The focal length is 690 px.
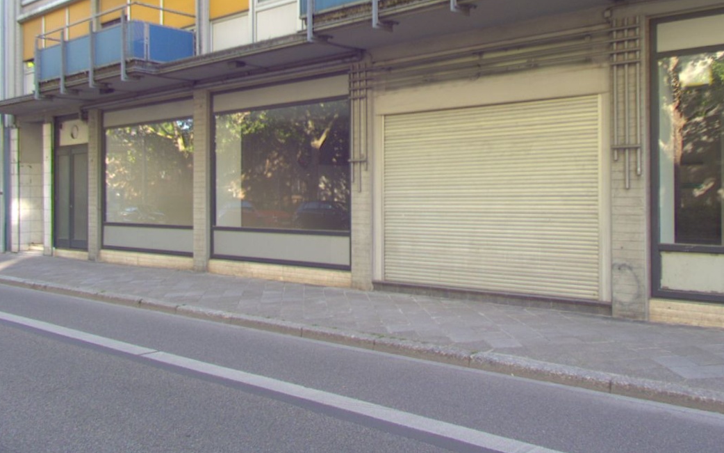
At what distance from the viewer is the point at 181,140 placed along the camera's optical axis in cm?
1717

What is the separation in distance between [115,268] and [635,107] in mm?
11044

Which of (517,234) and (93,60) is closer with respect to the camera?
(517,234)

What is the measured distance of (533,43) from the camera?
8695mm

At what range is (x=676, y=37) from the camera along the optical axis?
7.69 metres

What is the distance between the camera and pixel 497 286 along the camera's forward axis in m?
9.28

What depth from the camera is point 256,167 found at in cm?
1917

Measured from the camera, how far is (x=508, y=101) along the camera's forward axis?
9001mm

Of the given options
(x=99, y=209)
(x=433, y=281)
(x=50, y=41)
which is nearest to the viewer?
(x=433, y=281)

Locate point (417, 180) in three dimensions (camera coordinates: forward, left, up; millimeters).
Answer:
(10011, -802, 648)

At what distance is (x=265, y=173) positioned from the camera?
63.8 ft

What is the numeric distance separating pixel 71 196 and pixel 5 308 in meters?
6.72

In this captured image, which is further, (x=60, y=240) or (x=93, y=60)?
(x=60, y=240)

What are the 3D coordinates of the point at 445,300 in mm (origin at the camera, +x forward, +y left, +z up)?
(9645, -1150, -977)

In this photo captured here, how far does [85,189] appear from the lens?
631 inches

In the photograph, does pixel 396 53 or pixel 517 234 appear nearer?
pixel 517 234

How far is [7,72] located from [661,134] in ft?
55.8

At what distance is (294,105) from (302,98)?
198mm

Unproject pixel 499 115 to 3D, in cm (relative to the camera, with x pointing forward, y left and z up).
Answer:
(916, -182, 143)

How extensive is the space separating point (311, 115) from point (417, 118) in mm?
3550

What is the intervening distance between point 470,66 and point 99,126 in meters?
9.72

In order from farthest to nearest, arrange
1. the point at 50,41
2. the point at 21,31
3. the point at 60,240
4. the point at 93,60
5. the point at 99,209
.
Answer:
the point at 21,31 > the point at 60,240 > the point at 99,209 > the point at 50,41 > the point at 93,60

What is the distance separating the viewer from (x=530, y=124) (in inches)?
349
